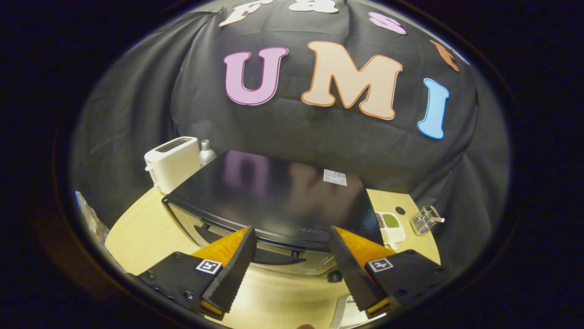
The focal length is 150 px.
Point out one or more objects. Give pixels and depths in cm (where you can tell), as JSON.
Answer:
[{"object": "closed oven", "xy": [273, 196], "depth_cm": 21.0}, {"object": "door handle", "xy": [278, 260]}]

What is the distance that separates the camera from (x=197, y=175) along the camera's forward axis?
218mm

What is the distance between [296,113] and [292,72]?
0.596 feet

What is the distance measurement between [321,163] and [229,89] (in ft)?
1.811

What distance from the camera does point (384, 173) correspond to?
0.583 metres

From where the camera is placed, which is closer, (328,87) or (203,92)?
(328,87)

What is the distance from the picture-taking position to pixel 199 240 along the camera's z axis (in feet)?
0.720

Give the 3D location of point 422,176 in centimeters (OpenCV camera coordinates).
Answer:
(63.7, 3.5, 55.1)

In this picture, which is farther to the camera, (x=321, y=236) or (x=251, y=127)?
(x=251, y=127)

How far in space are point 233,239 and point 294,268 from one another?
154 millimetres

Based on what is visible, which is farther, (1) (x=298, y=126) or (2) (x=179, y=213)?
(1) (x=298, y=126)

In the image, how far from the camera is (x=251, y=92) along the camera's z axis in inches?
19.87

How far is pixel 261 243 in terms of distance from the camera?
146mm

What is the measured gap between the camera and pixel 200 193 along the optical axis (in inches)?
7.28

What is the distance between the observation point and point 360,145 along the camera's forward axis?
541 mm

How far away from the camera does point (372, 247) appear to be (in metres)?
0.091

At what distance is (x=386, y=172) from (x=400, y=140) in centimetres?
17.7

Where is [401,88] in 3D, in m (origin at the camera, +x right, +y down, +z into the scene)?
(0.401, -0.353, 0.370)
